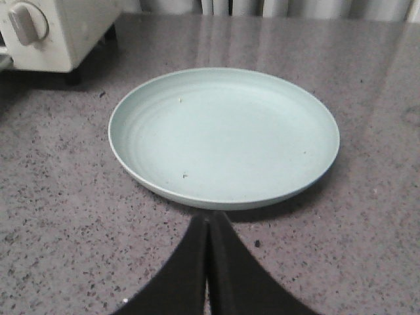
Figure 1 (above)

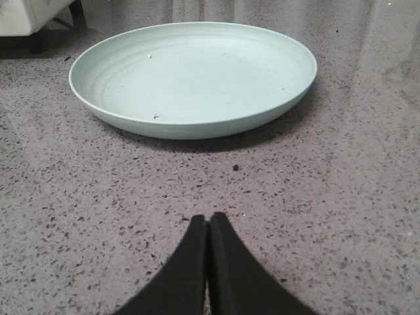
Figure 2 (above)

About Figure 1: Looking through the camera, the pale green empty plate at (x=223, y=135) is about 12.2 inches away.
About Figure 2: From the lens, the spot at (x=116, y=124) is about 8.5 inches away.
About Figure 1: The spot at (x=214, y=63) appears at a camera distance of 17.5 inches.
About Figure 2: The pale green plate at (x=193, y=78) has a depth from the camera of 11.6 inches.
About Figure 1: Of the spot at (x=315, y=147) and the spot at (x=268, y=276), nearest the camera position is the spot at (x=268, y=276).
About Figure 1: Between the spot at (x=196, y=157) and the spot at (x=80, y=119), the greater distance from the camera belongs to the spot at (x=80, y=119).
